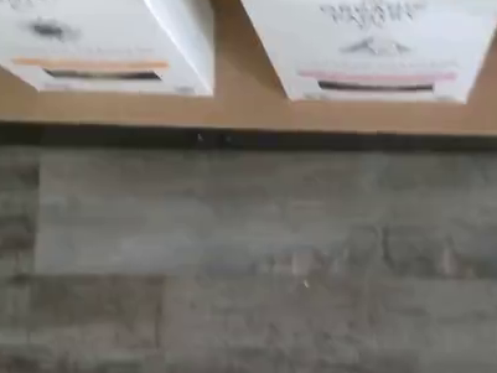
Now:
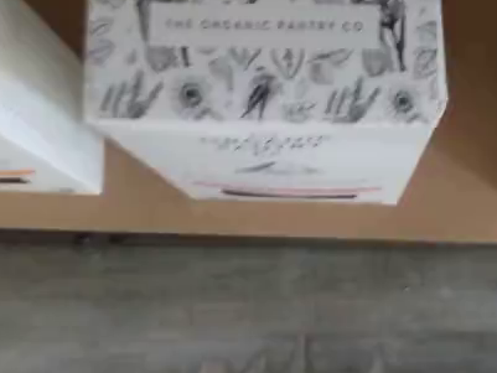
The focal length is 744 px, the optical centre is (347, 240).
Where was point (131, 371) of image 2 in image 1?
[235, 257]
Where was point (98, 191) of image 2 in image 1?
[211, 93]
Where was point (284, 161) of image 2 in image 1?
[380, 38]
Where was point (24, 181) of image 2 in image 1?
[156, 76]
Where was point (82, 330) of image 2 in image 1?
[193, 223]
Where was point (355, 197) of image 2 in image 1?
[431, 89]
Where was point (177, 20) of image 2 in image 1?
out of view
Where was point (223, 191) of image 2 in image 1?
[319, 83]
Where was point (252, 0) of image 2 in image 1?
out of view
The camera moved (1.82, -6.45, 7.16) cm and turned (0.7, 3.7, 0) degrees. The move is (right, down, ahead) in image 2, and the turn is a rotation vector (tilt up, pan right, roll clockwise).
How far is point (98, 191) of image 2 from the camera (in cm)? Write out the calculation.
Match in image 1: (211, 93)
Lens distortion: small
Corrected for the turn = (211, 93) rotated by (-0.7, -3.7, 0) degrees = (161, 100)
Shift in y = 100 - 191 = -91 px
Pixels from centre = 100 - 240 = -140 px
Depth = (focal length * move down - pixels from centre * move ahead) / shift = (744 * (-6.45) - (-140) * 7.16) / (-91) = (-4798.8 - (-1002.4)) / (-91) = -3796.4 / (-91) = 41.7 cm
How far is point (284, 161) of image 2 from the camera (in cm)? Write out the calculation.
Match in image 1: (380, 38)
Lens distortion: small
Corrected for the turn = (380, 38) rotated by (-0.7, -3.7, 0) degrees = (332, 48)
Shift in y = 48 - 161 = -113 px
Pixels from centre = 48 - 240 = -192 px
Depth = (focal length * move down - pixels from centre * move ahead) / shift = (744 * (-6.45) - (-192) * 7.16) / (-113) = (-4798.8 - (-1374.72)) / (-113) = -3424.08 / (-113) = 30.3 cm
